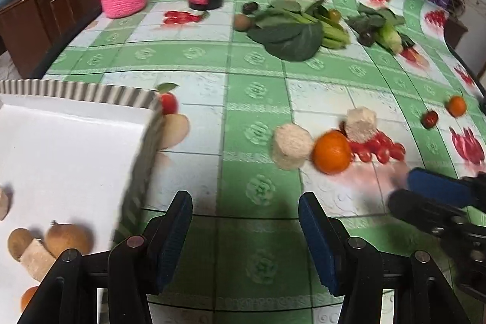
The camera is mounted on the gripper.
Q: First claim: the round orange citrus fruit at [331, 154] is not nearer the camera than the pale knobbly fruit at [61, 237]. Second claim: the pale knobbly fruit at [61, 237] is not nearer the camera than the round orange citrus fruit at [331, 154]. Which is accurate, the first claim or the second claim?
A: The first claim
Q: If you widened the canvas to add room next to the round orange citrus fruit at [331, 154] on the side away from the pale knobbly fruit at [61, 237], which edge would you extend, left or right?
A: Right
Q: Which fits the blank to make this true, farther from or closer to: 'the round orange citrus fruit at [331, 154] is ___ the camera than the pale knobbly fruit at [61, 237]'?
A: Farther from
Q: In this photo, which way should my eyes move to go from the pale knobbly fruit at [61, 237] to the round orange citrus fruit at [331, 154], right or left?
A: Right
